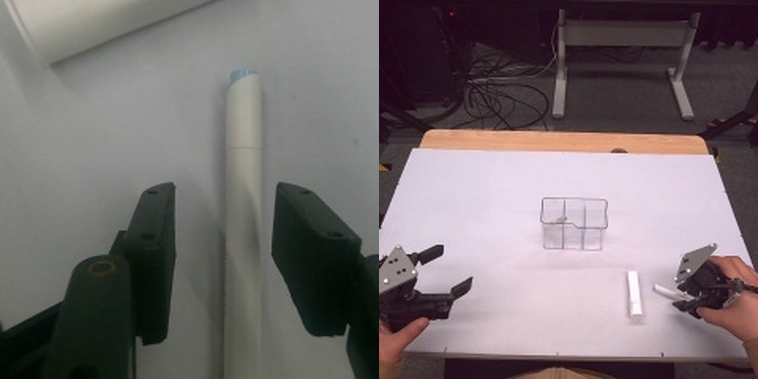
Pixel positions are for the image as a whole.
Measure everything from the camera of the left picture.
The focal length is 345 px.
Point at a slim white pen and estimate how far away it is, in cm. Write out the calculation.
Location: (243, 205)
Edges: (224, 224), (261, 224)
Apparent size = 261 - 224 = 37 px
True size ≈ 1.3 cm
Depth = focal length × true size / apparent size = 345 × 1.3 / 37 = 12.1 cm
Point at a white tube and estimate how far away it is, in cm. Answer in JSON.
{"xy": [90, 19], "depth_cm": 10.6}
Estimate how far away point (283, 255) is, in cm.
9.2
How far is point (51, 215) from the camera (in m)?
0.12
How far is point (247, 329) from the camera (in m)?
0.12
